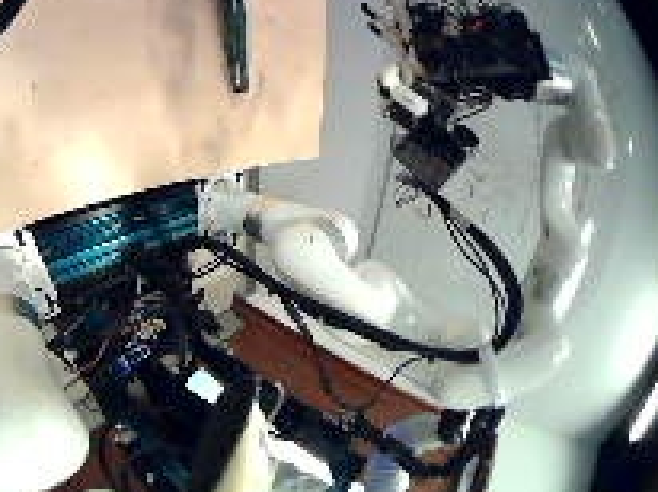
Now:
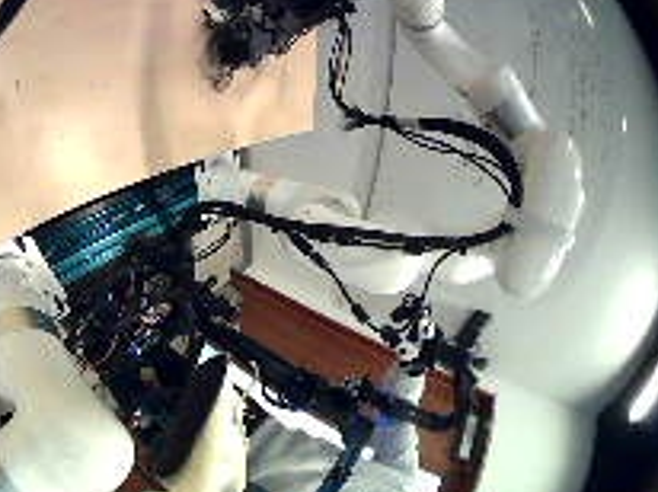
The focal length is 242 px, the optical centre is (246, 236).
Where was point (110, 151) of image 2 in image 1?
[112, 159]
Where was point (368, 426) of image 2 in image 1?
[360, 462]
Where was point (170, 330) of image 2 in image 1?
[163, 347]
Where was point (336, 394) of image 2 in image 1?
[329, 428]
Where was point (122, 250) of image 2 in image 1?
[119, 259]
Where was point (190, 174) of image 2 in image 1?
[191, 189]
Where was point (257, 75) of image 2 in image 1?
[262, 98]
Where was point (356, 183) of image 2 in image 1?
[360, 214]
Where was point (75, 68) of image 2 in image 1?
[86, 78]
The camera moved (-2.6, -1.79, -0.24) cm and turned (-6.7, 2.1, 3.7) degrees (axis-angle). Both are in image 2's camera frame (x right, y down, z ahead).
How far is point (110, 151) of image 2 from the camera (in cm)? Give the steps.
Same point in image 1: (112, 159)
Lens distortion: too large to triangulate
Depth ≈ 29.8 cm
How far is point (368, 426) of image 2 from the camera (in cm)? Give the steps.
Same point in image 1: (360, 462)
Lens distortion: too large to triangulate
Depth ≈ 47.8 cm
